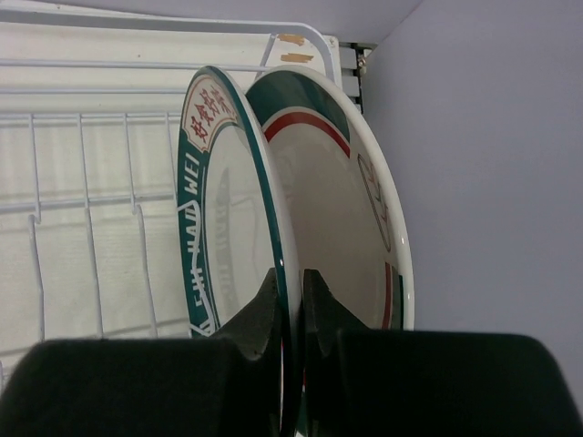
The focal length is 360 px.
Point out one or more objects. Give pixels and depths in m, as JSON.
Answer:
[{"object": "side wall", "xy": [492, 181], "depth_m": 0.250}, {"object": "green-banded plate", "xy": [228, 228], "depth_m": 0.222}, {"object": "red-and-green striped plate", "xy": [342, 200], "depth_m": 0.160}]

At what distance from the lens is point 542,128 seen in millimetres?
216

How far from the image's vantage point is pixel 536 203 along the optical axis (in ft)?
0.726

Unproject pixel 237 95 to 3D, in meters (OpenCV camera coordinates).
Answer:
(-0.022, -0.048, 0.136)

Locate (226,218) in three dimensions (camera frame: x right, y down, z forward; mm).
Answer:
(-43, -2, 221)

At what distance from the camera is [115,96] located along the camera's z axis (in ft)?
0.912

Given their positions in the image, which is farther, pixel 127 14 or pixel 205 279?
pixel 127 14

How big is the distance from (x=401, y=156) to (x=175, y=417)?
1.126ft

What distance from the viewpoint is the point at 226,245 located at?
0.743ft

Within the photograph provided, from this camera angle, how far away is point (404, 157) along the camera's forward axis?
13.40 inches

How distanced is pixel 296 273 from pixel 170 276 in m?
0.199

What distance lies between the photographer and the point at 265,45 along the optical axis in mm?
321

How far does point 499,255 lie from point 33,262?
0.329m

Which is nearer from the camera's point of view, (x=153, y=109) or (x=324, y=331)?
(x=324, y=331)

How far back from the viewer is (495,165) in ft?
0.812

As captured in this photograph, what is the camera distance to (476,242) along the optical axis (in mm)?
265

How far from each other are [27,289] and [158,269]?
8.8cm

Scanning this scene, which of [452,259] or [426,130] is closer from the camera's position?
[452,259]
